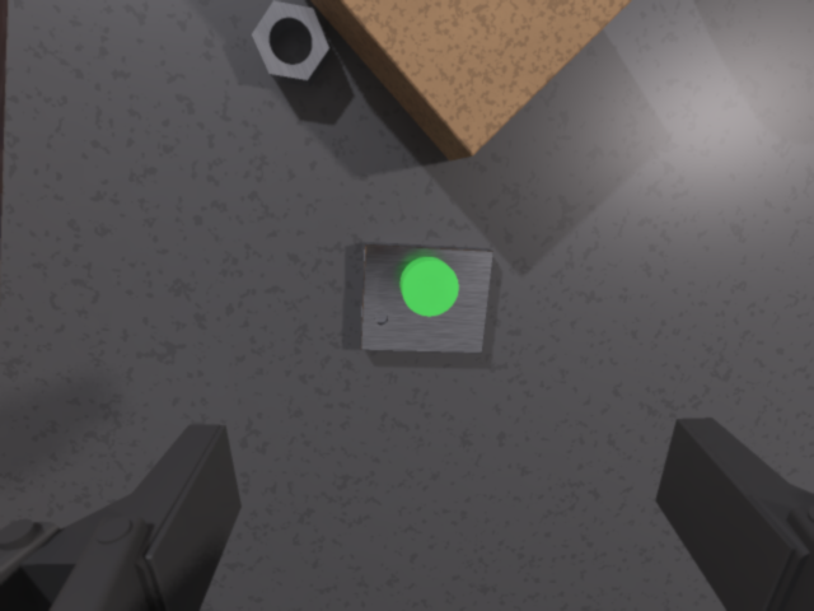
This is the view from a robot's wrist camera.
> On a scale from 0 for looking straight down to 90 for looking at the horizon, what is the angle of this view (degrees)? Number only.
16
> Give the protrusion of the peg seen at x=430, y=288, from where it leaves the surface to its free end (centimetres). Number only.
1.3
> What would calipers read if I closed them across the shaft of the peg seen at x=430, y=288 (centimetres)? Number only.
3.1
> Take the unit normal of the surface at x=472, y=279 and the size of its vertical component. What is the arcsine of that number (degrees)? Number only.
90
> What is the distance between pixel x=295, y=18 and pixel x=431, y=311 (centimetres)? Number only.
16.1
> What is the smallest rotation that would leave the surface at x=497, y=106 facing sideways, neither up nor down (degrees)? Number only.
90
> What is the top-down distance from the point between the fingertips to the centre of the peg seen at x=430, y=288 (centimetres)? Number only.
2.1
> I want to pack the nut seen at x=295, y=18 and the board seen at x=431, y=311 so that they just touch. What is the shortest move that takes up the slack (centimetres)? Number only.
8.7
